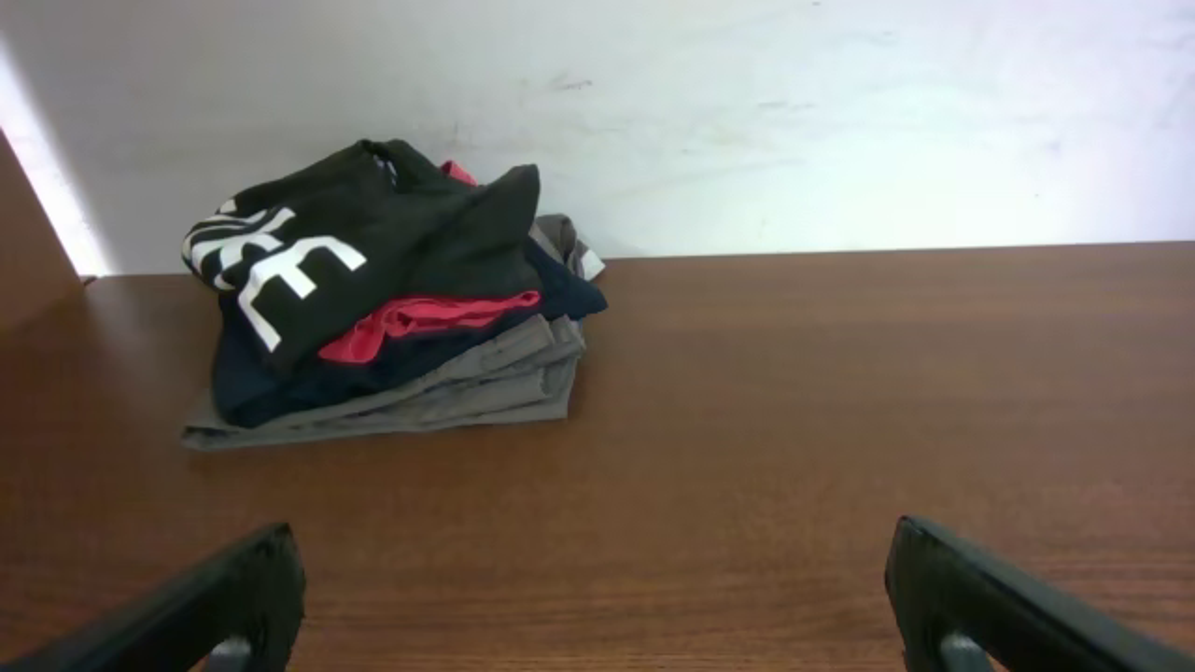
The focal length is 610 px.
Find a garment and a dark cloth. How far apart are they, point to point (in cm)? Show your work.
Garment: pixel (363, 232), depth ≈ 39.0 cm
Dark cloth: pixel (258, 394), depth ≈ 37.4 cm
Gap in the image plane ≈ 11.9 cm
Depth gap = 39.0 - 37.4 = 1.6 cm
Straight-line distance = √(gap in the image plane² + depth gap²) = √(11.9² + 1.6²) = 12.0 cm
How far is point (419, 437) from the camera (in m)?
0.391
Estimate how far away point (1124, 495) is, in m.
0.326
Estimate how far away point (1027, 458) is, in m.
0.354
